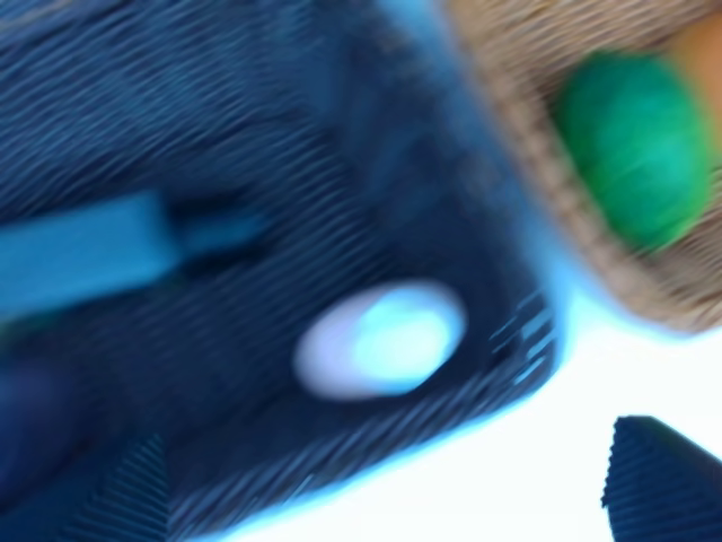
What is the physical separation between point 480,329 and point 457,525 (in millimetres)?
127

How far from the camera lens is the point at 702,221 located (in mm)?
354

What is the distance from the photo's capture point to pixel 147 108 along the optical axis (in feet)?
1.125

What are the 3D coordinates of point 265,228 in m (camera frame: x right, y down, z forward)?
(-0.047, -0.020, 0.342)

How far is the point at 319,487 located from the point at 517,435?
0.459ft

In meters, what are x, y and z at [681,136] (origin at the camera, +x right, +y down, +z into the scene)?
(0.146, -0.060, 0.314)

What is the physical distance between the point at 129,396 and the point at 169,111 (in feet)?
0.465

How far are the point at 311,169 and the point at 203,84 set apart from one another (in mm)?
68

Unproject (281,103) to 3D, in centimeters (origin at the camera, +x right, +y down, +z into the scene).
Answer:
(-4.0, -8.4, 35.0)

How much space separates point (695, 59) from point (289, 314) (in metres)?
0.235

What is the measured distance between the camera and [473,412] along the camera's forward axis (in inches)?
9.59

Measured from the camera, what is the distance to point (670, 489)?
0.322ft

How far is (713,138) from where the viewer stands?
33.2cm

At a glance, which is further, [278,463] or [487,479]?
[487,479]

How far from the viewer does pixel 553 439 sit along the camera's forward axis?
1.137 ft

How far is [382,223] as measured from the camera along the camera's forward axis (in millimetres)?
344

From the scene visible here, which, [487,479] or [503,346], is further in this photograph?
[487,479]

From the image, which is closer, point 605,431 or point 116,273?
point 116,273

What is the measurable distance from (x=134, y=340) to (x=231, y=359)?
48mm

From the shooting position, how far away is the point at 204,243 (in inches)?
12.11

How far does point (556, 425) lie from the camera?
0.347m
